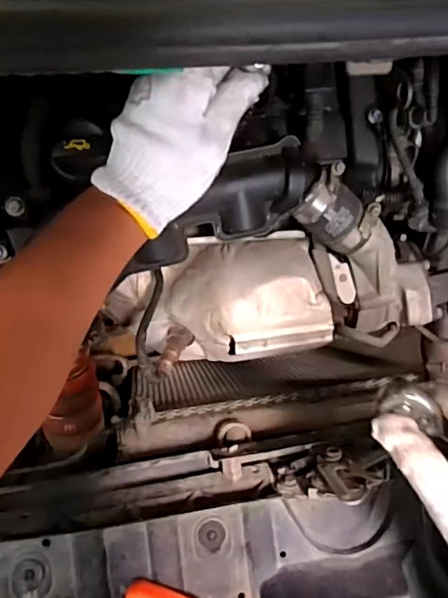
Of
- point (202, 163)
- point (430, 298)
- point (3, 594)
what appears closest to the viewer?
point (202, 163)

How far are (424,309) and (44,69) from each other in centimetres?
40.4

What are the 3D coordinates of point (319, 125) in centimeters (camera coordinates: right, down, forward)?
(8.6, -15.7, 47.2)

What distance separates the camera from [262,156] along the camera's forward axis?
468mm

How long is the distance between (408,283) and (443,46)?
27.8 centimetres

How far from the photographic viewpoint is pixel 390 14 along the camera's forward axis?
26.4cm

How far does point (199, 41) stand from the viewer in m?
0.249

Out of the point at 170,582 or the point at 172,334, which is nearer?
the point at 170,582

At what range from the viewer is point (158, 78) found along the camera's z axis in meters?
0.333

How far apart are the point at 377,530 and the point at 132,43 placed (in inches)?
17.33

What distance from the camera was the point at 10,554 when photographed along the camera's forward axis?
1.439 ft

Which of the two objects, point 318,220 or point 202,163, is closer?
point 202,163

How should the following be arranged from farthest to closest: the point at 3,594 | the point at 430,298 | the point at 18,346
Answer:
the point at 430,298 > the point at 3,594 > the point at 18,346

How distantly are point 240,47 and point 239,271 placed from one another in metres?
0.282

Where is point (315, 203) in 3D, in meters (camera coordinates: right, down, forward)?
(0.082, -0.086, 0.471)

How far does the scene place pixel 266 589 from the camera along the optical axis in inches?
18.00

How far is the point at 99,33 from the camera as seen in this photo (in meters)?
0.251

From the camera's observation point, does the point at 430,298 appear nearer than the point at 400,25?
No

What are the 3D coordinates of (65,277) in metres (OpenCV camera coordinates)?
(-0.097, -0.014, 0.330)

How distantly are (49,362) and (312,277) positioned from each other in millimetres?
281

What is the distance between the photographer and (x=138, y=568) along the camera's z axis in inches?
17.86

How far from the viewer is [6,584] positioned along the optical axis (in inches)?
17.28

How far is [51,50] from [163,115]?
0.293ft
